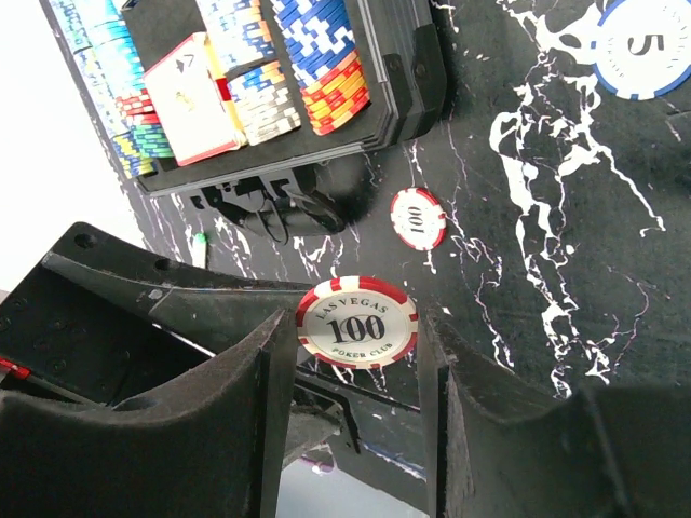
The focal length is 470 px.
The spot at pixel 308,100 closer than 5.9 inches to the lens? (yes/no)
no

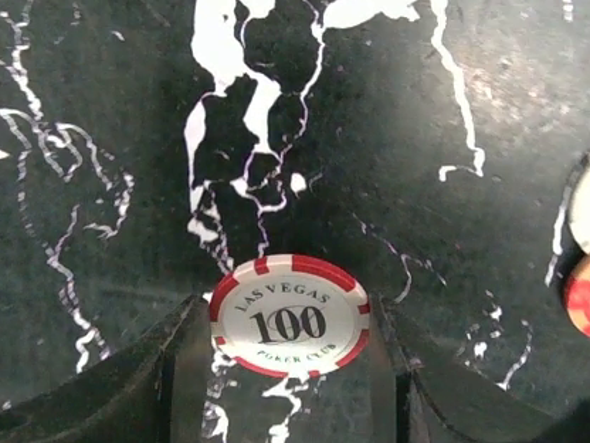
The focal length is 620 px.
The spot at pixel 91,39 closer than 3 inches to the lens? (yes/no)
no

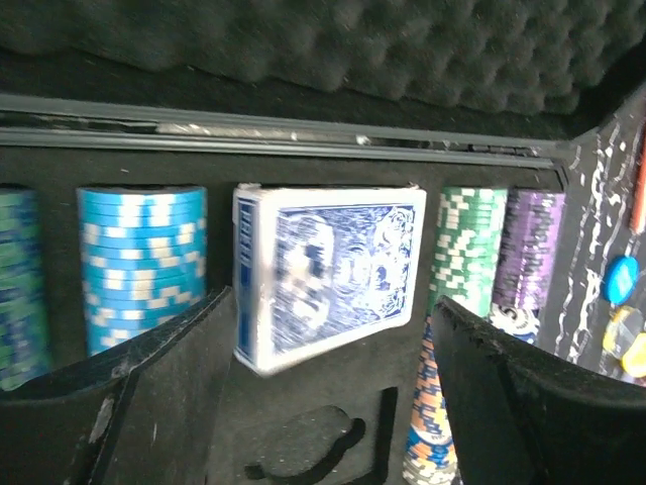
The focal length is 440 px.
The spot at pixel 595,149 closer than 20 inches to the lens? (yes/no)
yes

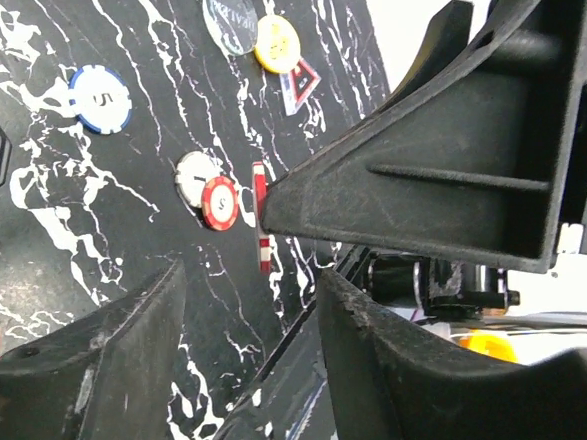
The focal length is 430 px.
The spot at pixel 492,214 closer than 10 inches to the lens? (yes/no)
yes

